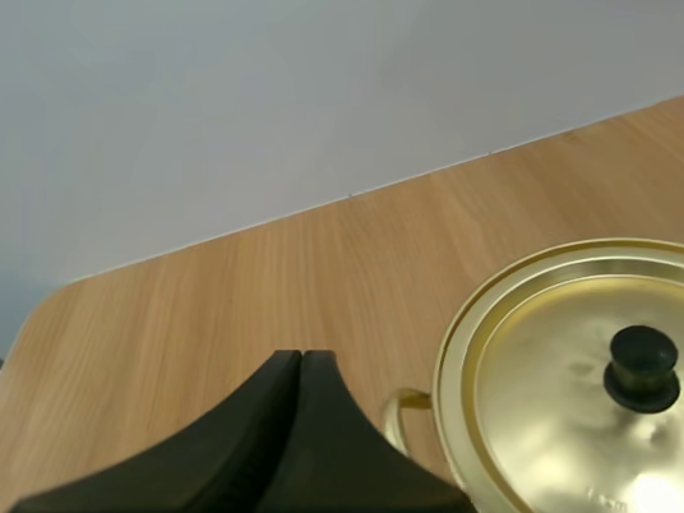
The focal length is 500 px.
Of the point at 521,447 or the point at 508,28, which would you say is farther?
the point at 508,28

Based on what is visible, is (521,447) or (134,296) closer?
(521,447)

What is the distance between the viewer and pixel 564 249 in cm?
26.0

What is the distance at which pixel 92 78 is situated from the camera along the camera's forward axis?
0.374 meters

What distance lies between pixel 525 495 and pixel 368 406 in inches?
5.22

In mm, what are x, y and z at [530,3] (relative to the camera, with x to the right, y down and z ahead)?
(145, -196, 371)

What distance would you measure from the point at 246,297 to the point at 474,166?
23.4 cm

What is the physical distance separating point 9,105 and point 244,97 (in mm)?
177

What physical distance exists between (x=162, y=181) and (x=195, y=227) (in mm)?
59

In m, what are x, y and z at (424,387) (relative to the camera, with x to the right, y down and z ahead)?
(0.052, 0.082, 0.312)

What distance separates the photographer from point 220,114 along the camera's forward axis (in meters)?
0.407

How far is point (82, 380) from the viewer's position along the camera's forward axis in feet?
1.327

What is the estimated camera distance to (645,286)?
0.241 meters

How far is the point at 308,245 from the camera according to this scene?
439mm

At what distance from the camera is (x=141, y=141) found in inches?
16.34

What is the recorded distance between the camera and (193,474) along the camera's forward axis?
0.063m

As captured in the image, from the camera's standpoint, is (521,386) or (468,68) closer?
(521,386)

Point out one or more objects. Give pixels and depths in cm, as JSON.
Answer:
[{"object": "slick metal lid", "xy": [553, 431], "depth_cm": 20.3}, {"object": "knob", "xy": [642, 366], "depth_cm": 18.2}]
